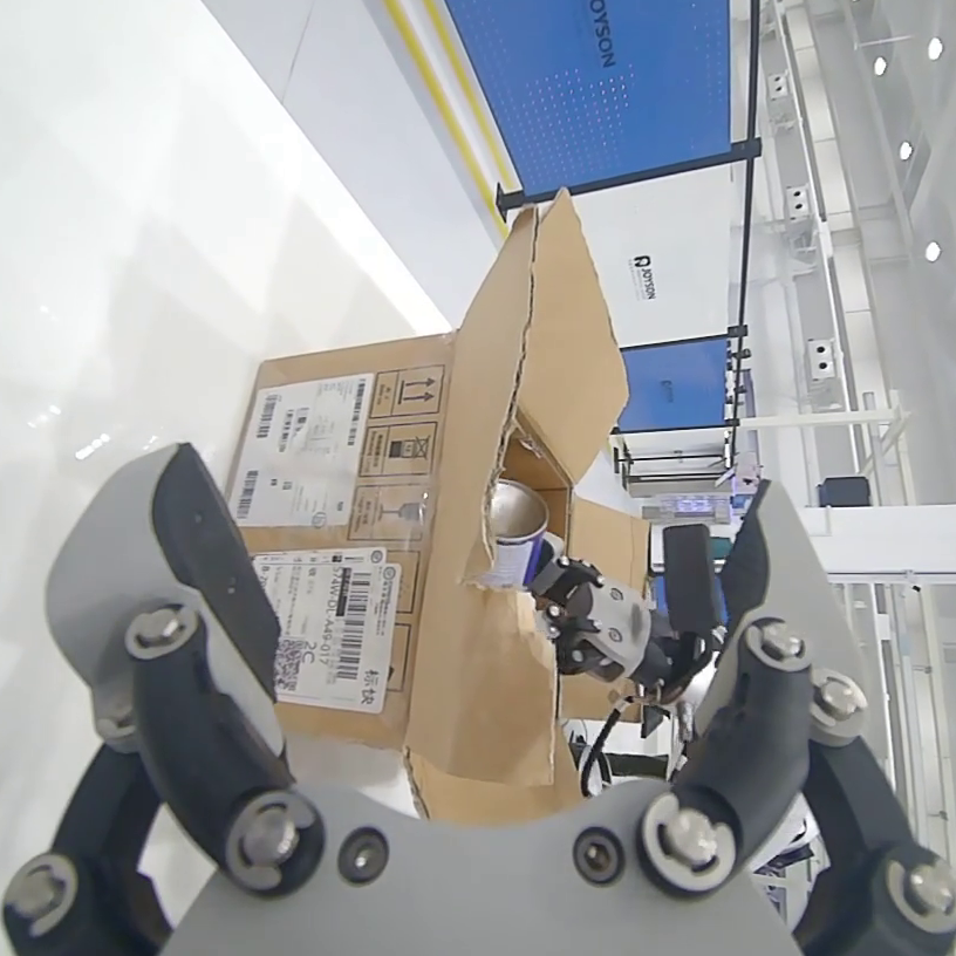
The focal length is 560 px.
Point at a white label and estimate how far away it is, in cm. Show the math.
Pixel: (333, 601)
Opposite edges: (326, 551), (334, 707)
Size in pixels = √((334 - 326)² + (707 - 551)²) = 156 px
Real size ≈ 8.4 cm
Depth = focal length · real size / size in pixels = 560 · 8.4 / 156 = 30.2 cm
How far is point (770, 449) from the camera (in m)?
7.74
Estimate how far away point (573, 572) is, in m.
0.43
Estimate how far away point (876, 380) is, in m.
7.32
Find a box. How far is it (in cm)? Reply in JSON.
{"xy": [384, 450], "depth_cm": 32.6}
